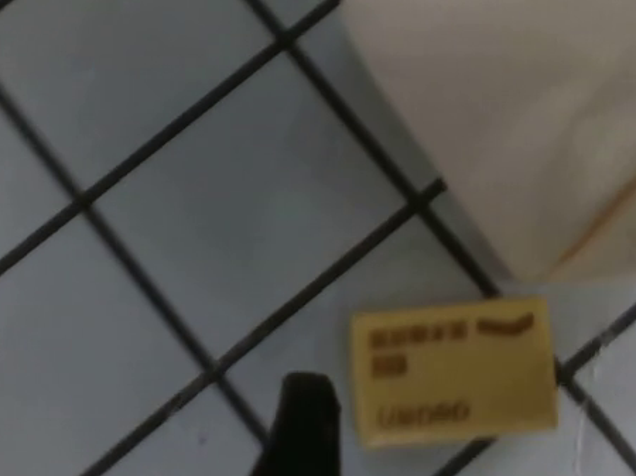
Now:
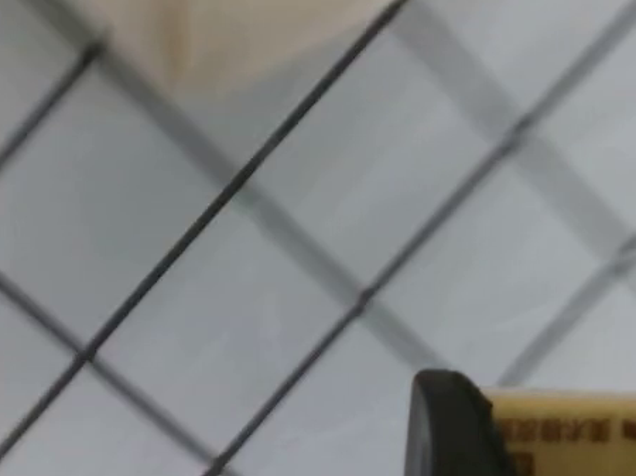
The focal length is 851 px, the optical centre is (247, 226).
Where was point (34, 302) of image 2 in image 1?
hidden
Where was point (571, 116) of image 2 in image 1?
out of view
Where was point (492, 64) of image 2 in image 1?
out of view
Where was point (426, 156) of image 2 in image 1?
out of view
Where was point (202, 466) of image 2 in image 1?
out of view
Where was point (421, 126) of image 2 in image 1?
out of view
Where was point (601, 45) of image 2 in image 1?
out of view
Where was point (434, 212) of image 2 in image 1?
out of view
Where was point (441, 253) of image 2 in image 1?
out of view
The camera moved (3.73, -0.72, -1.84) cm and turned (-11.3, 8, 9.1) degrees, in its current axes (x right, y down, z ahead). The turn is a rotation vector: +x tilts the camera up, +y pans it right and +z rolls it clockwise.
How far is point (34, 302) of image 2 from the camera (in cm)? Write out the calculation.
In image 1: hidden, so can't triangulate
Estimated depth ≈ 20.6 cm
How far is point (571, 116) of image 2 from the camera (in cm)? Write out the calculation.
In image 1: out of view, so can't triangulate
Estimated depth ≈ 21.2 cm
